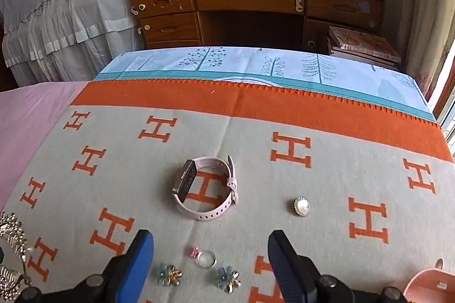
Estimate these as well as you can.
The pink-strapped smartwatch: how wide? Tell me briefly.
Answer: It's about 61 millimeters across.
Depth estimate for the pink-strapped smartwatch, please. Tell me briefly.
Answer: Approximately 230 millimeters.
